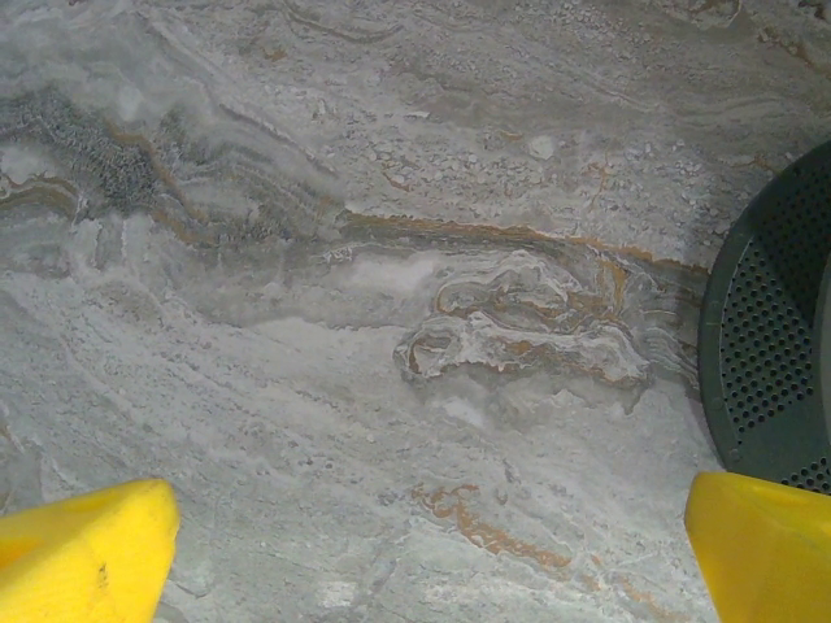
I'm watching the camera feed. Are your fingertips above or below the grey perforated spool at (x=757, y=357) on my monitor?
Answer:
In the shot, the fingertips are below the grey perforated spool at (x=757, y=357).
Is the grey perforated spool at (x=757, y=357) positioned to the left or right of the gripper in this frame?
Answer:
Right, no doubt.
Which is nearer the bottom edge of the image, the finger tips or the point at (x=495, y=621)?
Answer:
The point at (x=495, y=621) is nearer the bottom of the image than the finger tips.
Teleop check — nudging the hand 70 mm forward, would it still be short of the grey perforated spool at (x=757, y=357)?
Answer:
Yes.
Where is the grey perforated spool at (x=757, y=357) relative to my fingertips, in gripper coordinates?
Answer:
Go 134 mm to the right, 34 mm down and 110 mm forward.
